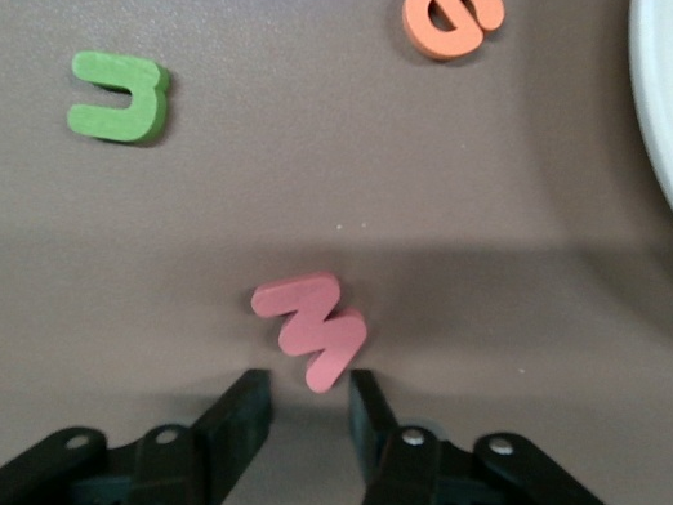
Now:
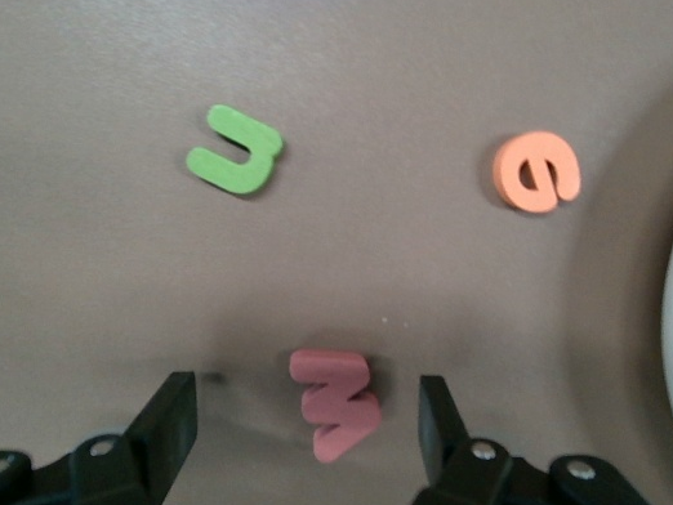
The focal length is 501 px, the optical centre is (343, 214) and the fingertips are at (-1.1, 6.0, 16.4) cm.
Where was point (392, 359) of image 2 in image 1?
[362, 263]
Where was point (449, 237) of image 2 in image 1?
[379, 116]
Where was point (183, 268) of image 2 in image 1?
[112, 238]
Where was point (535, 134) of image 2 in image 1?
out of view
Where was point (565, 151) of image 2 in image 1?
out of view
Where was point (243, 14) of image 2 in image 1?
out of view
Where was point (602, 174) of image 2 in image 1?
out of view
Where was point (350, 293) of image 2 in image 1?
[292, 209]
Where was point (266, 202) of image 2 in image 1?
[172, 143]
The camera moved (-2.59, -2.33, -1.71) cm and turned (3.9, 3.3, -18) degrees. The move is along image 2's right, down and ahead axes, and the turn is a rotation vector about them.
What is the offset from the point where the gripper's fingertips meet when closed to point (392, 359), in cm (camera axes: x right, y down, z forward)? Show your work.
In image 1: (362, 263)
Lens distortion: small
Corrected for the turn = (362, 263) rotated by (-3.9, -3.3, 18) degrees = (312, 296)
Parallax in x = 312 - 392 = -80 px
Pixels from centre = 312 - 343 = -31 px
Depth = (focal length * move right - pixels from centre * move ahead) / parallax = (501 * (-2.59) - (-31) * (-1.71)) / (-80) = (-1297.59 - 53.01) / (-80) = -1350.6 / (-80) = 16.9 cm
Right of the camera = (x - centre x) * depth / focal length = (392 - 343) * 16.9 / 501 = 1.7 cm
Down from the camera = (y - centre y) * depth / focal length = (359 - 214) * 16.9 / 501 = 4.9 cm
Offset = (right, down, depth) - fingertips = (1.7, 4.9, 16.9) - (-1.1, 6.0, 16.4) = (2.8, -1.1, 0.5) cm
Between the fingers? maybe
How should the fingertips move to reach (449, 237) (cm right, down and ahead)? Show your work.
In image 1: (379, 116)
Lens distortion: small
Corrected for the turn = (379, 116) rotated by (-3.9, -3.3, 18) degrees = (373, 162)
Parallax in x = 373 - 449 = -76 px
Pixels from centre = 373 - 343 = 30 px
Depth = (focal length * move right - pixels from centre * move ahead) / parallax = (501 * (-2.59) - 30 * (-1.71)) / (-76) = (-1297.59 - (-51.3)) / (-76) = -1246.29 / (-76) = 16.4 cm
Right of the camera = (x - centre x) * depth / focal length = (449 - 343) * 16.4 / 501 = 3.5 cm
Down from the camera = (y - centre y) * depth / focal length = (237 - 214) * 16.4 / 501 = 0.8 cm
Offset = (right, down, depth) - fingertips = (3.5, 0.8, 16.4) - (-1.1, 6.0, 16.4) = (4.6, -5.2, 0.0) cm
Between the fingers? no
